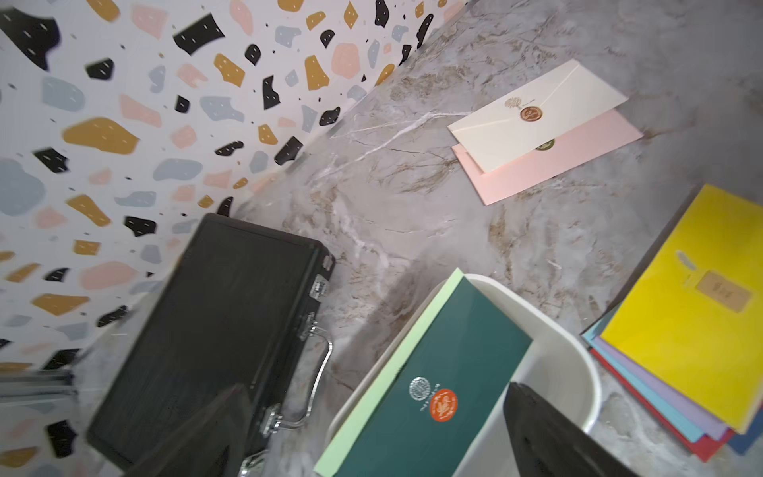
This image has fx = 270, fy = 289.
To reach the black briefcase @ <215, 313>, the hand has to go left.
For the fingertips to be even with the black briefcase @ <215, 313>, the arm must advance 20 cm.
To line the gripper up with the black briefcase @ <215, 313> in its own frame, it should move 20 cm to the left and 13 cm down.
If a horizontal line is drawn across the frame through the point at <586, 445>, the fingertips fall above it.
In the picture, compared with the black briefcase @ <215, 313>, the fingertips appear lower.
